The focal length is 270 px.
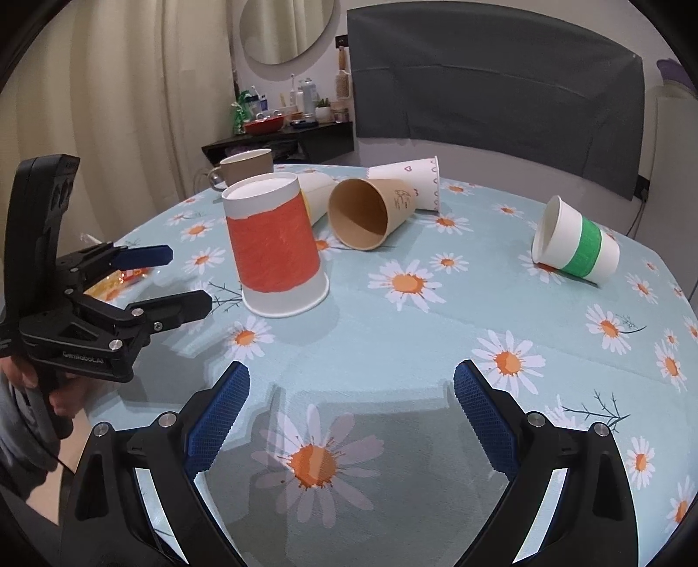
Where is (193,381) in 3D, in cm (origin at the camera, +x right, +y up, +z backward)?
(-10.3, -6.1, -15.1)

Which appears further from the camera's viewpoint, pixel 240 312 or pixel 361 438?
pixel 240 312

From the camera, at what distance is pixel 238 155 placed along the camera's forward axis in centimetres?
45.1

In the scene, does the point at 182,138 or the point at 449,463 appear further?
the point at 182,138

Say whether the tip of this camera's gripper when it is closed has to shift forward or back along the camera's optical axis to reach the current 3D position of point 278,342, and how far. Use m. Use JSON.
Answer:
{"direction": "forward", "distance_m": 0.047}

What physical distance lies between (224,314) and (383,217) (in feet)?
0.65

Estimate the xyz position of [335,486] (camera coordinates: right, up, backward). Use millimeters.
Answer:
(-6, -93, -103)

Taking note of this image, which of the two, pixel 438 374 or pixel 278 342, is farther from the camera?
pixel 278 342

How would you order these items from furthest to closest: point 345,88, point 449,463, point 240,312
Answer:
point 345,88
point 240,312
point 449,463

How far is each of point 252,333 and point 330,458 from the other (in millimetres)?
106

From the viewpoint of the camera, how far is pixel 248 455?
11.5cm

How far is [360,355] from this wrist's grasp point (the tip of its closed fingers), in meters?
0.04

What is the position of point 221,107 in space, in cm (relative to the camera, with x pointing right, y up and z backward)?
(-63.4, 91.5, -100.0)

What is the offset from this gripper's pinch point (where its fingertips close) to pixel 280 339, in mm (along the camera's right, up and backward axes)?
(-48, 3, -50)

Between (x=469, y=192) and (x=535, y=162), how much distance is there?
0.61 metres

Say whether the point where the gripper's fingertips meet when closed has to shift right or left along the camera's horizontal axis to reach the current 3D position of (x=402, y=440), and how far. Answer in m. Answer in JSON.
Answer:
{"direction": "right", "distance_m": 0.027}

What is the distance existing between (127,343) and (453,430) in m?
0.17

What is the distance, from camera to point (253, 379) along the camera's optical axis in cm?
15.3

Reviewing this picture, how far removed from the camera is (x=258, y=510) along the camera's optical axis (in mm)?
91

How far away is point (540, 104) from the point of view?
554 millimetres

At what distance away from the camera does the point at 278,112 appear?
1.01 meters

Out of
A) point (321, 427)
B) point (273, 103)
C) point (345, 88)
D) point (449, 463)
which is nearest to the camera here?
point (449, 463)

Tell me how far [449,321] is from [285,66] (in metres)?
1.32

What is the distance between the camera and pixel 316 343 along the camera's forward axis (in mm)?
175

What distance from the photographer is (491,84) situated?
60.7 centimetres

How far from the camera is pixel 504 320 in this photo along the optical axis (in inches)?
7.03

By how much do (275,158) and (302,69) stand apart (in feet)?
1.51
